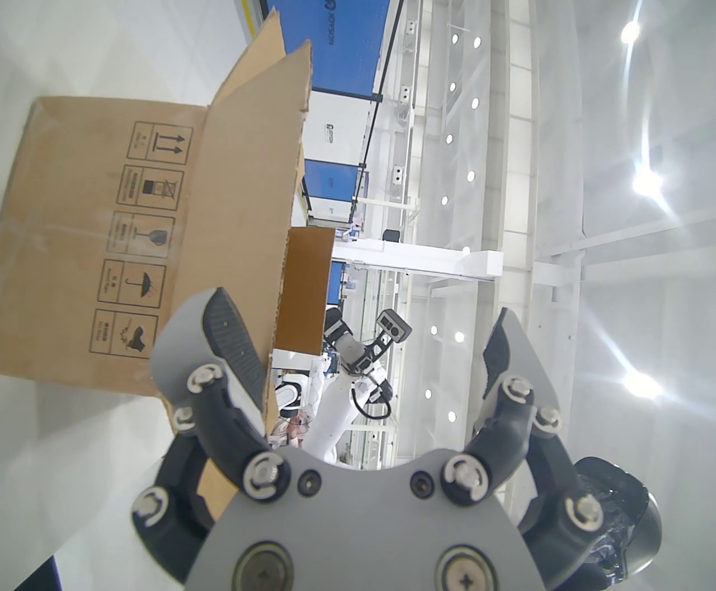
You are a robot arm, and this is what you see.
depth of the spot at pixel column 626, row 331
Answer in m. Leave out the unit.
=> 3.500
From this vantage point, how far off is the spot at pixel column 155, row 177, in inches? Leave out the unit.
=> 8.1
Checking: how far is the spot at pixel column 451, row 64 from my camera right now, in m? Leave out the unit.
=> 6.757
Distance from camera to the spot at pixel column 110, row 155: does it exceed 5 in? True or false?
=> true
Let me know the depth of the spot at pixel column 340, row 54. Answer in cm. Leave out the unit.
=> 219.9
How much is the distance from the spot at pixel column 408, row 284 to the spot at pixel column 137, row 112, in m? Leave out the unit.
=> 7.204
